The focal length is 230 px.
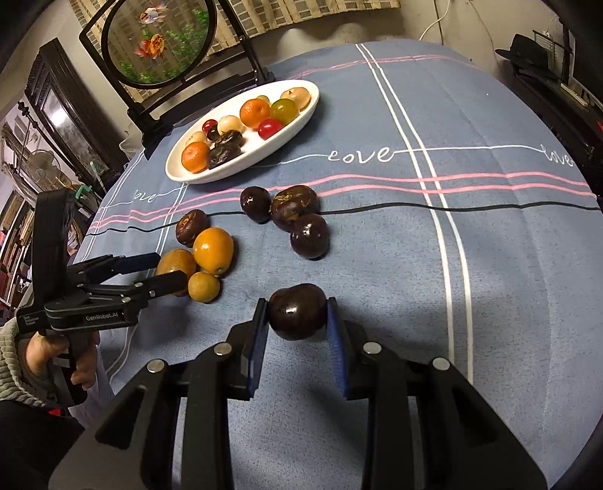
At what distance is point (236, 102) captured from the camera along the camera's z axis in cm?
36.7

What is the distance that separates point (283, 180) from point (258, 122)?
124mm

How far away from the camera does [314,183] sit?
21.3 cm

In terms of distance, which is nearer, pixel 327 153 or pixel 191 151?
pixel 327 153

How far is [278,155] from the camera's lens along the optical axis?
0.259 m

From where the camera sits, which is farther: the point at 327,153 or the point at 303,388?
the point at 327,153

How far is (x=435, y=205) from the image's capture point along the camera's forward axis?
0.155m

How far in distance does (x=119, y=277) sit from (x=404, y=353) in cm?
36.3

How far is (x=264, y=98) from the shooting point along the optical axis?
12.92 inches

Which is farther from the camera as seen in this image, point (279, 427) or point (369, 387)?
point (279, 427)

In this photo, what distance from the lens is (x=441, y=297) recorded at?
12.5 centimetres

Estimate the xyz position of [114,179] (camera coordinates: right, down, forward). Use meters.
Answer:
(-1.361, -0.491, 1.259)

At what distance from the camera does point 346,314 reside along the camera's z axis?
14.4 centimetres

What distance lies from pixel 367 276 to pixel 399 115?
0.197 meters

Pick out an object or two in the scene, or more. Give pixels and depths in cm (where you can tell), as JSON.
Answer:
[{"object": "round framed screen", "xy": [158, 42]}, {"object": "dark purple fruit", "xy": [298, 311], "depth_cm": 11.1}]

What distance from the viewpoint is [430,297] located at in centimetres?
12.8

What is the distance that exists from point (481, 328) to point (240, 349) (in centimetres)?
13.8

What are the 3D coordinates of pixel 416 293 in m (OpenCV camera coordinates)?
(0.076, 0.030, 0.134)
